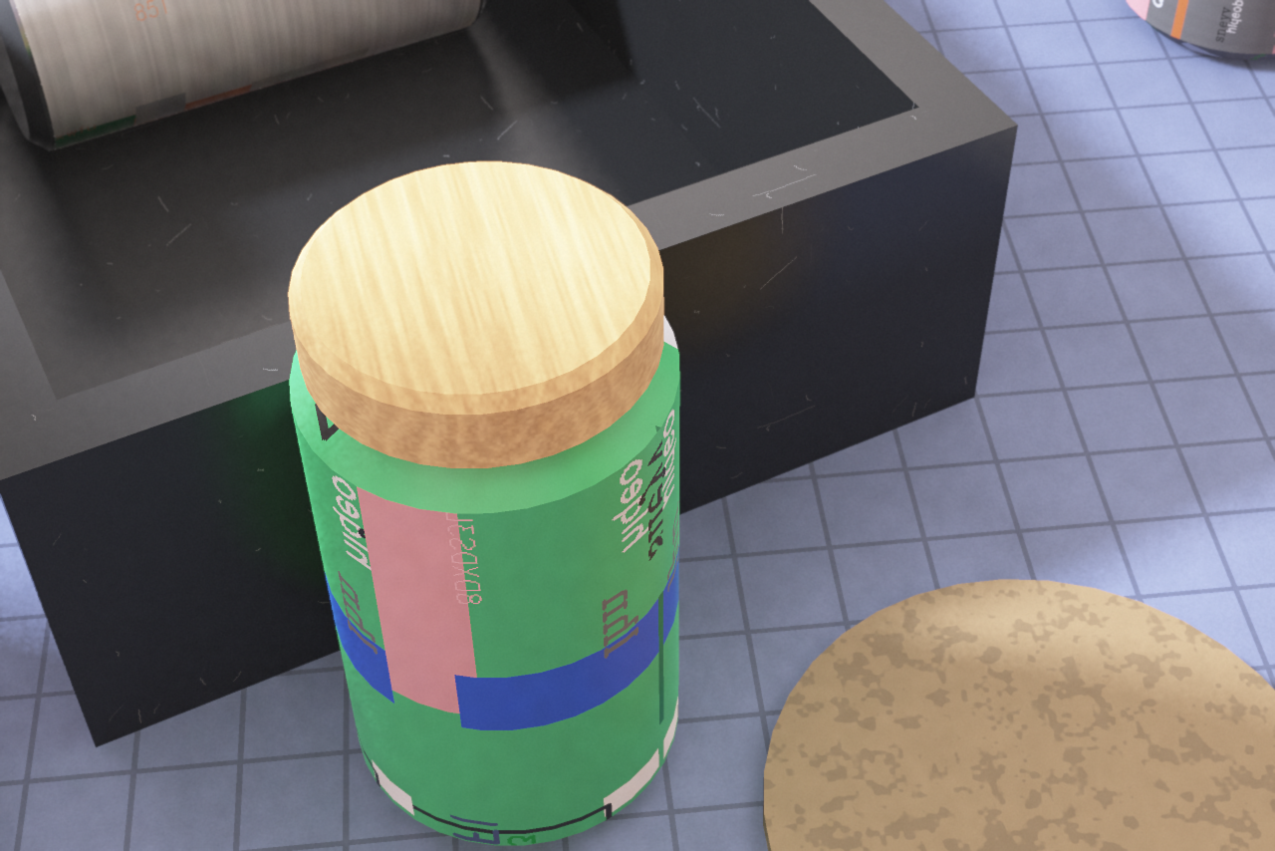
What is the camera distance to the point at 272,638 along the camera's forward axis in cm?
36.9

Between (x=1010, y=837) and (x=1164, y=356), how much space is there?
0.138 m

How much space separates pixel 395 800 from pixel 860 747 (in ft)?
0.283

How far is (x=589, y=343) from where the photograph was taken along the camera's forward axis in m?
0.274

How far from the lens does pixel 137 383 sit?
328mm

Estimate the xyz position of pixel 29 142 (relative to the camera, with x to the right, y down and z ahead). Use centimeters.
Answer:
(-15.5, -7.2, 49.2)

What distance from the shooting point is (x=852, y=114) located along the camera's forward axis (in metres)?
0.405

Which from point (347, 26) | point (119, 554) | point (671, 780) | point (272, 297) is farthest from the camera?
point (347, 26)

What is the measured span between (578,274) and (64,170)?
0.800 ft

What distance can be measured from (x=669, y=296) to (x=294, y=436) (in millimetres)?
74

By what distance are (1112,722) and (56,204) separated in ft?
0.920

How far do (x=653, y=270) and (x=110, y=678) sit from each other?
0.140 metres

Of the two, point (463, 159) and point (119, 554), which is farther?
point (463, 159)

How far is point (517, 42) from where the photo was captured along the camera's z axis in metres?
0.520

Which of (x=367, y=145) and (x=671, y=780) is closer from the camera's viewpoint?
(x=671, y=780)

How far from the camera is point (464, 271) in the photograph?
286 millimetres

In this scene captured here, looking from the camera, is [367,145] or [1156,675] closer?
[1156,675]

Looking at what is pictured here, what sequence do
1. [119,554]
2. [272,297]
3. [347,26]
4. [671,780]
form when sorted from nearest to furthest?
[119,554] < [671,780] < [272,297] < [347,26]

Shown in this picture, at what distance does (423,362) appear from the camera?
27.2 centimetres

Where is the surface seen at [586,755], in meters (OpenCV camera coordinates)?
(-0.009, 0.056, 0.329)

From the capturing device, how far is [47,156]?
1.600 feet

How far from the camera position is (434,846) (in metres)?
0.350

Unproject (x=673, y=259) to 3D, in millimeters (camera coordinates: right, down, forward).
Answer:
(7, -30, 353)
